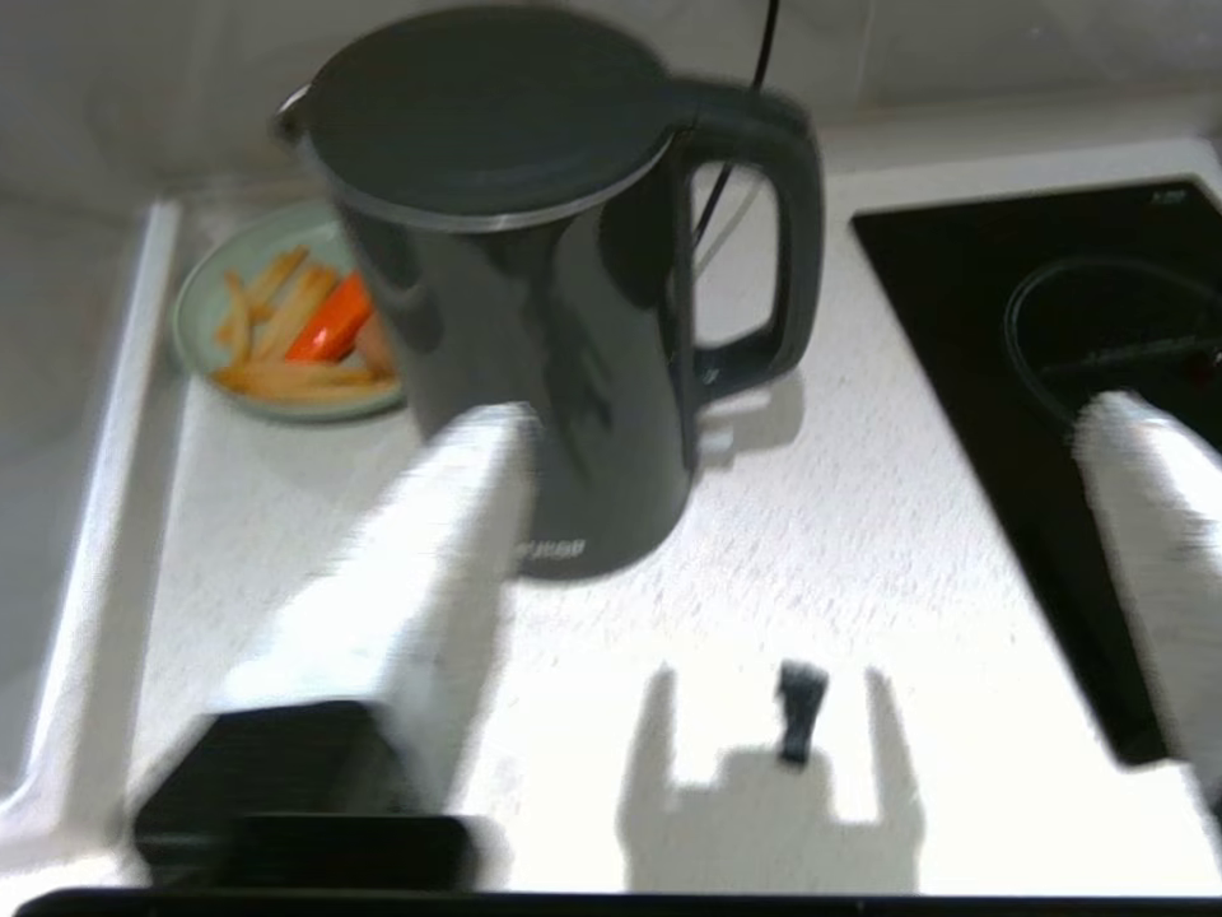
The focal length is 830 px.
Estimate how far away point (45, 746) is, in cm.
34.6
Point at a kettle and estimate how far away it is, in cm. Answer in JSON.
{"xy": [517, 293], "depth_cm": 28.7}
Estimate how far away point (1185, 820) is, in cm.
39.5
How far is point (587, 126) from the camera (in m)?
0.28
